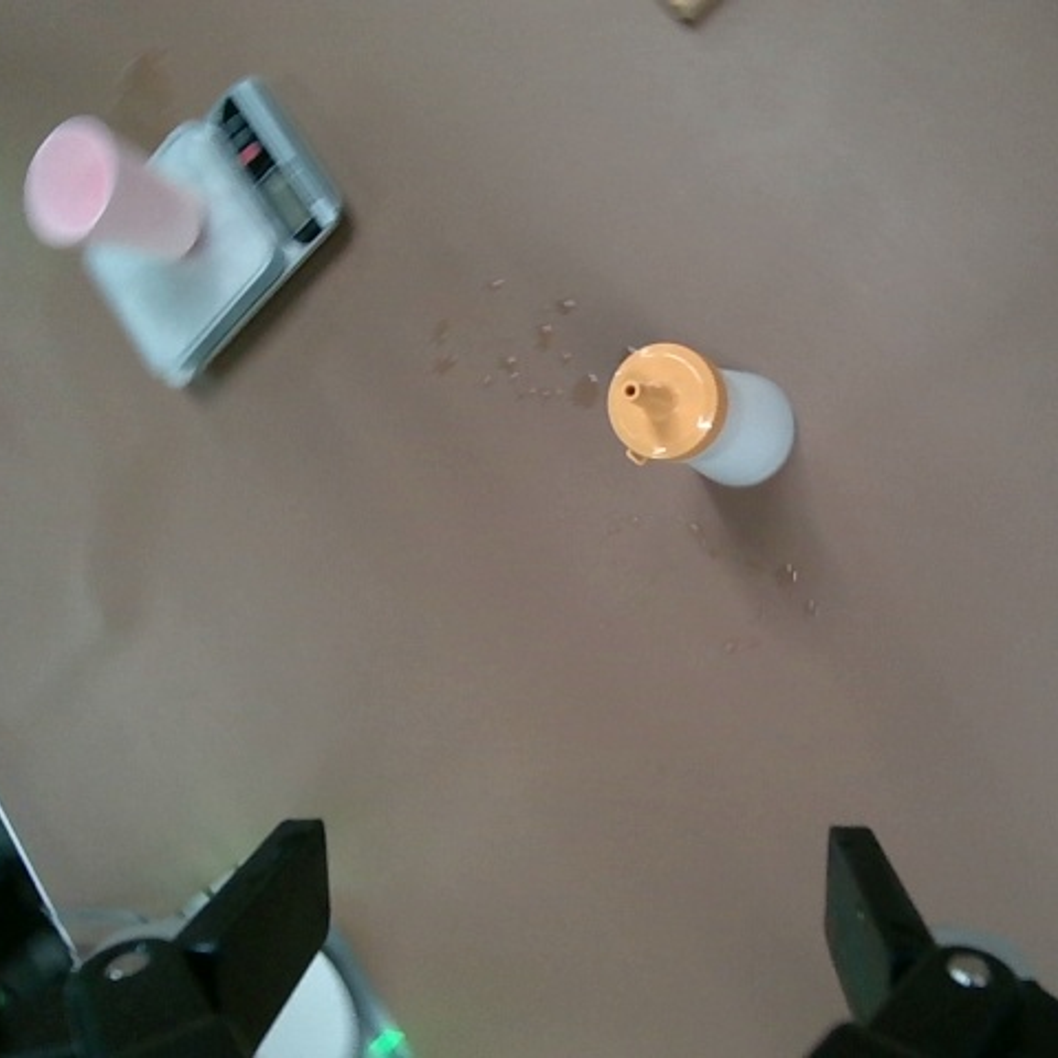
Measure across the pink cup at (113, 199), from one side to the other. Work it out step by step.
Physical span ≈ 7.4 cm
Opposite edges: (78, 244), (145, 159)
Span in the image = √((145 - 78)² + (244 - 159)²) = 108 px
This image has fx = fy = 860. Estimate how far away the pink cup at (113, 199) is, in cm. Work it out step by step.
Distance = focal length · physical span / span in the image = 860 · 7.4 / 108 = 58.9 cm
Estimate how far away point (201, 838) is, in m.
0.703
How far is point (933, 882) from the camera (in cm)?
51.1
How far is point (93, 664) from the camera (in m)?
0.737
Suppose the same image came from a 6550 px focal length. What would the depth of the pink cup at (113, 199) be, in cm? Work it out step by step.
Distance = focal length · physical span / span in the image = 6550 · 7.4 / 108 = 448.8 cm
